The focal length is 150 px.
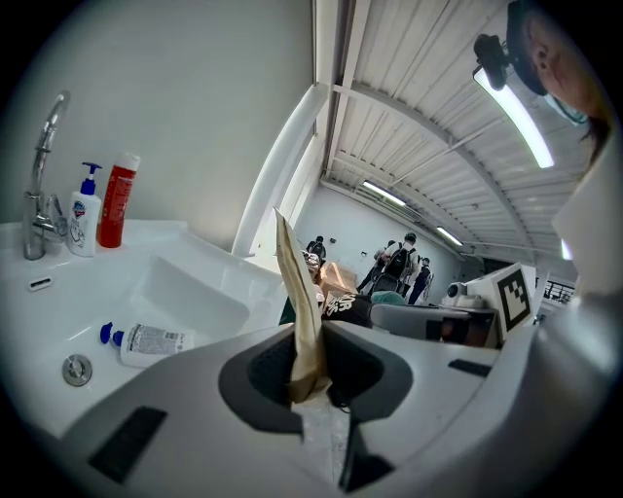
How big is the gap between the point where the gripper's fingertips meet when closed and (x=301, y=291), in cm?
2.7

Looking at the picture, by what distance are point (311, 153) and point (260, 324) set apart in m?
2.640

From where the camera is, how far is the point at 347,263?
4038mm

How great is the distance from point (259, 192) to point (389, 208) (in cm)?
369.5

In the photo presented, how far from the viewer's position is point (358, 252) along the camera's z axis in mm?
3990

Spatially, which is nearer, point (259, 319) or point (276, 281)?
point (259, 319)

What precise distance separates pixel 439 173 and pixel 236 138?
3.085 meters

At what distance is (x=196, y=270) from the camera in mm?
350

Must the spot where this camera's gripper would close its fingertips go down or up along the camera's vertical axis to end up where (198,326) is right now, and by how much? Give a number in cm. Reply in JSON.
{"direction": "down", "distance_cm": 13.3}

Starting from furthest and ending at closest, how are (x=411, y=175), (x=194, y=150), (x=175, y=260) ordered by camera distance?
(x=411, y=175)
(x=194, y=150)
(x=175, y=260)

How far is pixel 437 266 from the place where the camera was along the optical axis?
12.451ft

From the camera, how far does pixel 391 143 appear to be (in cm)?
196.3

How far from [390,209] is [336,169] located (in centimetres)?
186.2

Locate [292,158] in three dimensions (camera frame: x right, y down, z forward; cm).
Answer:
(-19.2, -93.3, 134.0)

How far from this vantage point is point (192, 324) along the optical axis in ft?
0.924

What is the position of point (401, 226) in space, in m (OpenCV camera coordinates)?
(2.595, -0.691, 3.834)

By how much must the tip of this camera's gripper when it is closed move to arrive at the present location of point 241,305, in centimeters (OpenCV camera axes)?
(-17.6, 8.2, 21.4)

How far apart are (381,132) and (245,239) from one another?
2.520 m

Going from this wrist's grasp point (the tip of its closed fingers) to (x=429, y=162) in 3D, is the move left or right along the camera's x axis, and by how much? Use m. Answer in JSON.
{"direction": "right", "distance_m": 1.978}

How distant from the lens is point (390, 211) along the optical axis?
378.9 centimetres

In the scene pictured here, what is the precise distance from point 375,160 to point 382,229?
6.175 feet

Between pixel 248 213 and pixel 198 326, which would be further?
pixel 248 213

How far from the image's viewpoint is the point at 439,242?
3697 millimetres

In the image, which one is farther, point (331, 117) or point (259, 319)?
point (331, 117)

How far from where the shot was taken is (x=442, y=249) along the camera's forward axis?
3.749m

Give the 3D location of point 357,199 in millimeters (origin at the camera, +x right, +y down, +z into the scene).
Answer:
(1266, -1379, 3818)

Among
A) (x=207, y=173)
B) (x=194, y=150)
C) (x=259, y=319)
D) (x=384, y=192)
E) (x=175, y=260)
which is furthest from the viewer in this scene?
(x=384, y=192)
